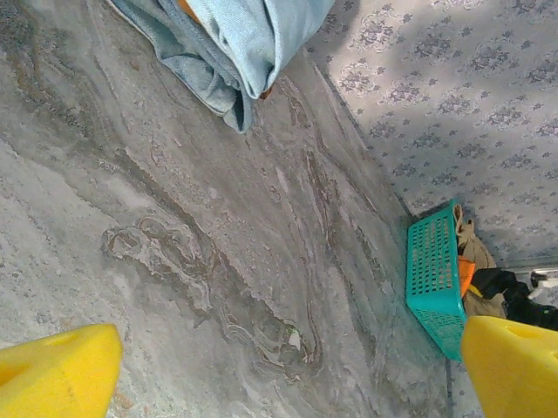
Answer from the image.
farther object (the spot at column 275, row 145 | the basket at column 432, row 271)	The basket at column 432, row 271.
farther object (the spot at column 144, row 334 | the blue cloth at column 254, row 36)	The blue cloth at column 254, row 36.
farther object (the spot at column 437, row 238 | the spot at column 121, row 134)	The spot at column 437, row 238.
